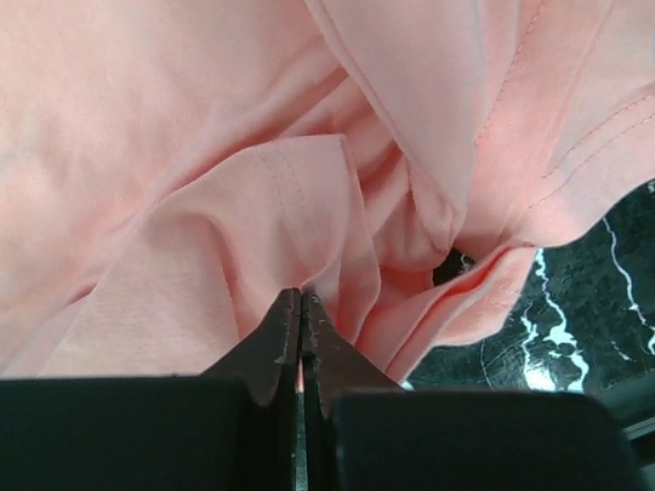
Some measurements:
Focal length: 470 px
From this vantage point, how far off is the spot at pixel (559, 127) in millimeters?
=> 141 millimetres
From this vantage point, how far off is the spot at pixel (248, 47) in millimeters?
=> 137 millimetres
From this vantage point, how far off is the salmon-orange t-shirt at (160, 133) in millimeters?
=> 150 millimetres
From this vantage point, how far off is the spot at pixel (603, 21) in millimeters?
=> 126 millimetres
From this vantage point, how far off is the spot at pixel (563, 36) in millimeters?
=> 128 millimetres
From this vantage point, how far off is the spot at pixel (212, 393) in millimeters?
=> 33 millimetres
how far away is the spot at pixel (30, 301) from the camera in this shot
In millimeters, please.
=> 172 millimetres
